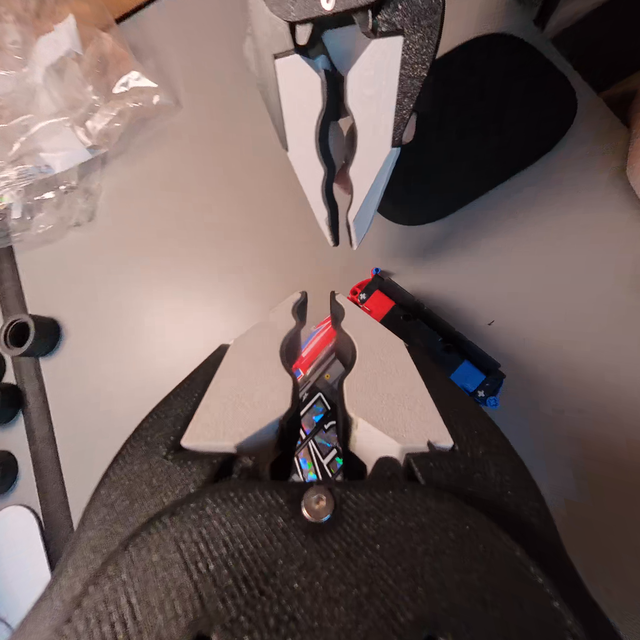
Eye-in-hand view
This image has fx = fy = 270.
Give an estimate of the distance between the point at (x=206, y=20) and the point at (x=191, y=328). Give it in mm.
361 mm
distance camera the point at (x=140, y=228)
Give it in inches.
11 in
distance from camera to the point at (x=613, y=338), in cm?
20 cm
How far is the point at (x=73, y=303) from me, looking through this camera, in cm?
28 cm
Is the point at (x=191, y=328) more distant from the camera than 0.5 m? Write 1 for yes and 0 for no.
0
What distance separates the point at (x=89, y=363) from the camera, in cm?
27 cm
